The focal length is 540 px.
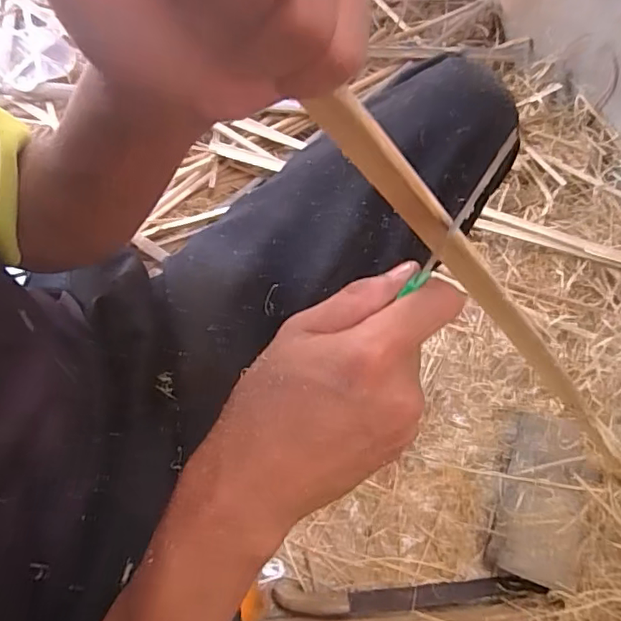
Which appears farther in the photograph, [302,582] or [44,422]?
[302,582]

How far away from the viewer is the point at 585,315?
0.808 meters

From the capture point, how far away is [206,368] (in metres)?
0.399

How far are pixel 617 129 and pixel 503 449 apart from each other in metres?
0.548

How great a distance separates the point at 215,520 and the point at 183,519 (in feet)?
0.046

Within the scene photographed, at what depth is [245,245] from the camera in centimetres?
41.1

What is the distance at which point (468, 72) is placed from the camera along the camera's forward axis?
0.384 metres

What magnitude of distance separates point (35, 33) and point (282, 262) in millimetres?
792

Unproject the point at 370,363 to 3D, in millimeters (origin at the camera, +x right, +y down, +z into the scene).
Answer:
(23, 20, 208)

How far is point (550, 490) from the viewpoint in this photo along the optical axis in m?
0.676

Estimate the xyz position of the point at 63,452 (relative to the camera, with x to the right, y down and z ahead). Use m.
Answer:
(-0.152, 0.088, 0.332)

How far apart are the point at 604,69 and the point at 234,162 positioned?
1.960ft

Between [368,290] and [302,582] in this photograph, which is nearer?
[368,290]

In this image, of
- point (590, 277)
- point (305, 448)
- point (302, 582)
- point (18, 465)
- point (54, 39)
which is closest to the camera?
point (305, 448)

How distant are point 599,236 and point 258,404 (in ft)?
2.591

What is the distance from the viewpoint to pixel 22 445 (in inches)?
12.28

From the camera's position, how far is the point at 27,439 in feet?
1.034

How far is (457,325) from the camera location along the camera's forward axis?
804 mm

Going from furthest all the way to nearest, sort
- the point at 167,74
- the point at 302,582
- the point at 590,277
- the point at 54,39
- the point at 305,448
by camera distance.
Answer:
the point at 54,39
the point at 590,277
the point at 302,582
the point at 305,448
the point at 167,74

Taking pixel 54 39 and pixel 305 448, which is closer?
pixel 305 448

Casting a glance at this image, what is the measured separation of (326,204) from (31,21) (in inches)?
31.90

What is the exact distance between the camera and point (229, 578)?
225mm

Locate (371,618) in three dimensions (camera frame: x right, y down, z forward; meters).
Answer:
(0.075, 0.374, 0.654)
